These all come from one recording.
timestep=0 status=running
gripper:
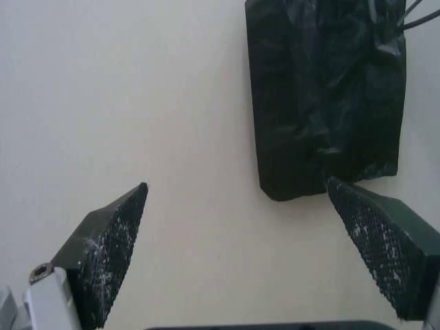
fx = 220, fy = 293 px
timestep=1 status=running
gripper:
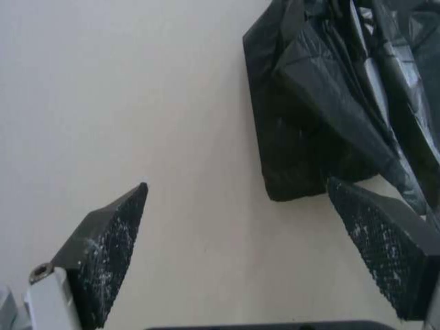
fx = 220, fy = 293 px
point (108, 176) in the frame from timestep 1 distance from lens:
40.2 cm.
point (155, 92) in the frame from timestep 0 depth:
46.1 cm.
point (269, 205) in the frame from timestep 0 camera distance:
50.6 cm.
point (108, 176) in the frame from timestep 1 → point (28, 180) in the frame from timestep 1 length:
15.0 cm.
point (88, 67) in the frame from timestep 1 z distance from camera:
37.9 cm.
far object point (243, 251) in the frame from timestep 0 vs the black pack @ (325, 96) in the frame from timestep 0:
Point (243, 251) in the frame from timestep 0.
